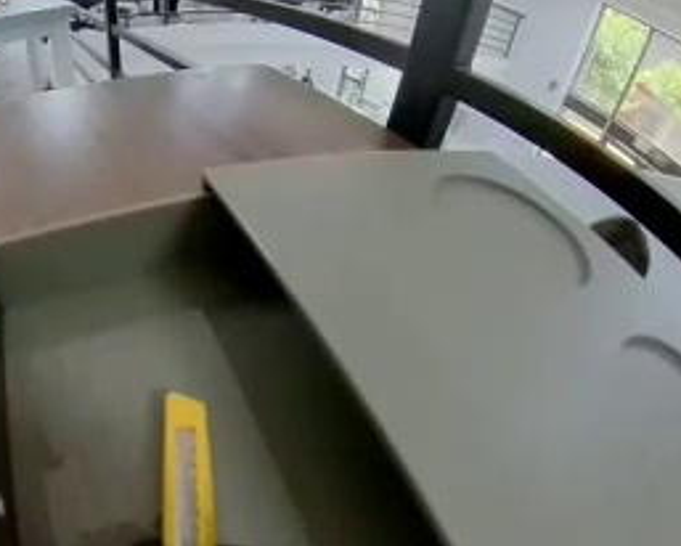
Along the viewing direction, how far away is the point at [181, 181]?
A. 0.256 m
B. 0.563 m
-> A
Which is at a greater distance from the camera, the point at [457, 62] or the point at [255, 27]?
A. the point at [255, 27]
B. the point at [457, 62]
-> A
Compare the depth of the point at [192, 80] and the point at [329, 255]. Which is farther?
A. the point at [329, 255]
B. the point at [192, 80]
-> B
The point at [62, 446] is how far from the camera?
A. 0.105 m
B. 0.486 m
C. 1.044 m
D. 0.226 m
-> A
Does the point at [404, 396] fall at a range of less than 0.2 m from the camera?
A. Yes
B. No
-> A
